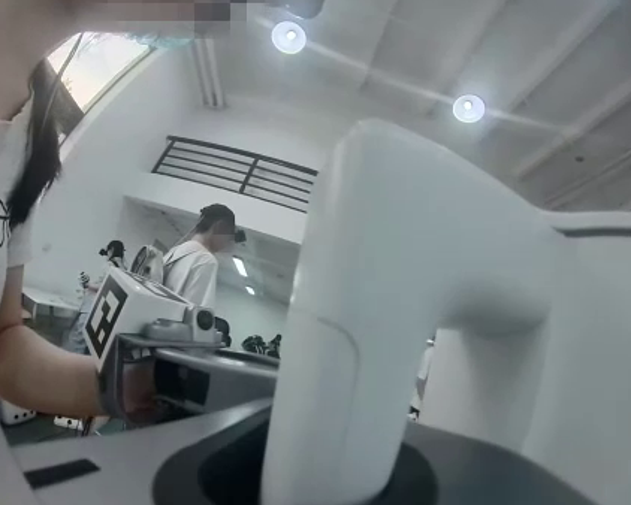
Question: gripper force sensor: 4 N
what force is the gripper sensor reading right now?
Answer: the gripper force sensor reads 4 N.

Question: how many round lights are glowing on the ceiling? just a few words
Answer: two round lights

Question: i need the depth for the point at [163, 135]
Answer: about 9.7 feet

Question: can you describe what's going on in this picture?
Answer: a big smooth white shape that looks like a handle fills the foreground of a bright indoor space with a high ceiling. someone's arm is close by on the left next to a device with a black and white marker, and another person in a white top stands further back below a balcony.

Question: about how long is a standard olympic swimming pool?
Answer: an olympic swimming pool is 50 meters long.

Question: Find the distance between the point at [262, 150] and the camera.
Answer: about 10.8 feet

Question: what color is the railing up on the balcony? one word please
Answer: black

